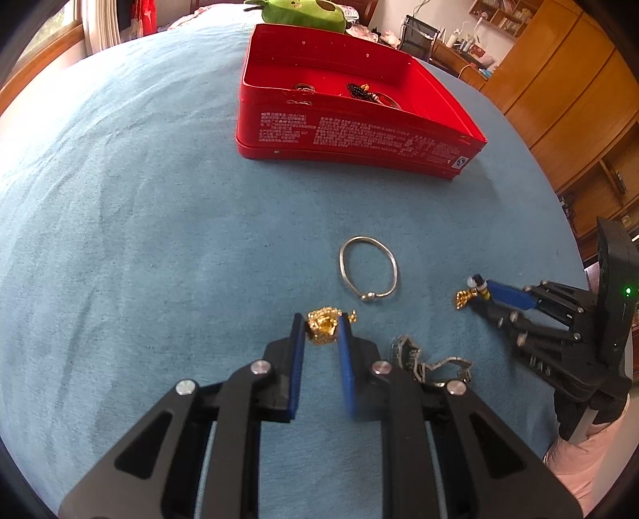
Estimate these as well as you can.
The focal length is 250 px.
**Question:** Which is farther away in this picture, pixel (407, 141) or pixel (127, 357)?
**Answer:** pixel (407, 141)

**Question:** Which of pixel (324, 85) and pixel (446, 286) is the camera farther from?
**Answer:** pixel (324, 85)

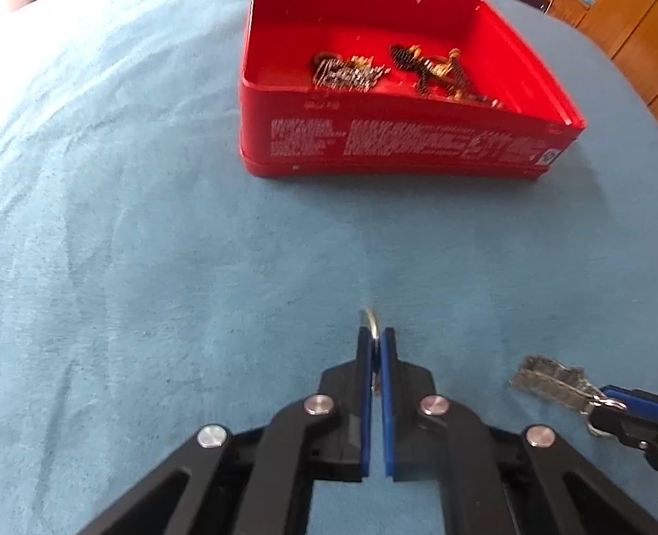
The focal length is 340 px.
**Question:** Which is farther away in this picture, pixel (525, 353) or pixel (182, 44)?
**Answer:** pixel (182, 44)

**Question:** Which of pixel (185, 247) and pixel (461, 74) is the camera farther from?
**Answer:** pixel (461, 74)

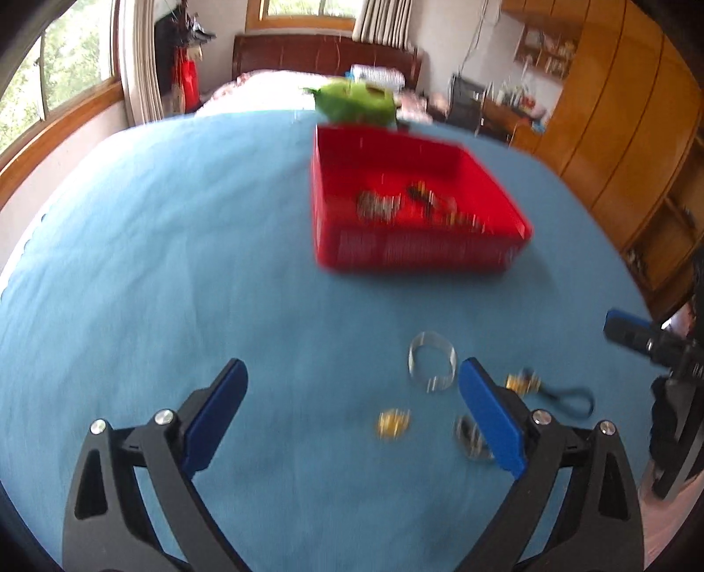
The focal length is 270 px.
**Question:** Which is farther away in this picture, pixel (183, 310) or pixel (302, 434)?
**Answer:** pixel (183, 310)

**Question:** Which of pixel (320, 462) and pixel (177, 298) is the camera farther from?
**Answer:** pixel (177, 298)

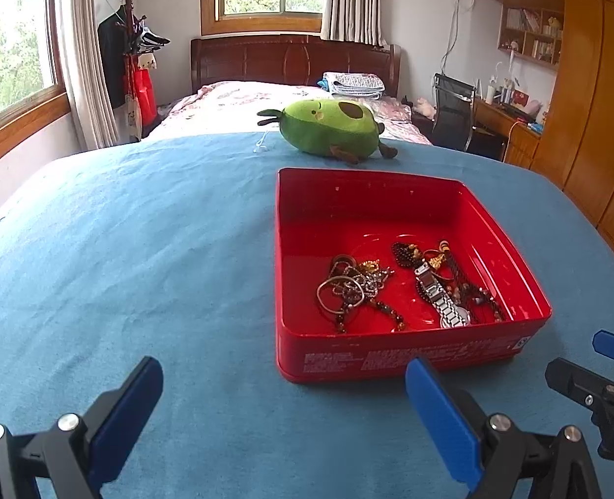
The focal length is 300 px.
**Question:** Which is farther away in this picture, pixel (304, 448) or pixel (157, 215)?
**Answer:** pixel (157, 215)

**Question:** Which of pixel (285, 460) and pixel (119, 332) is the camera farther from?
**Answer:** pixel (119, 332)

